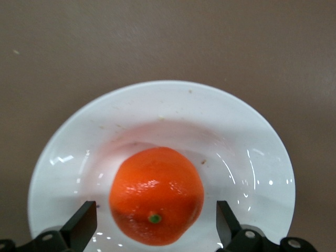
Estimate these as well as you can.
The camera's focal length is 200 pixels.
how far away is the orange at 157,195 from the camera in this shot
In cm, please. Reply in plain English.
Measured from the camera, the orange at 157,195 is 14.0 cm away.

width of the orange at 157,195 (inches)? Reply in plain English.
Measured across, the orange at 157,195 comes to 2.7 in.

